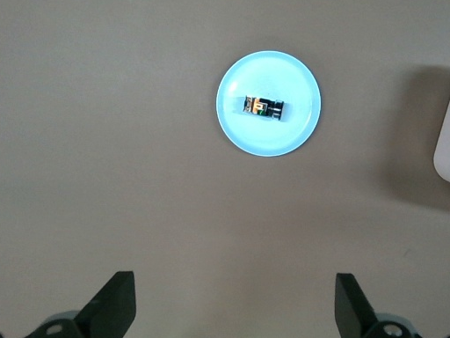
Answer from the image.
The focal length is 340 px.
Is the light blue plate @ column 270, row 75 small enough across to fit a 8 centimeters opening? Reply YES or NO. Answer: NO
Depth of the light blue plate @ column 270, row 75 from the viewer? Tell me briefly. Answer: 61.2 centimeters from the camera.
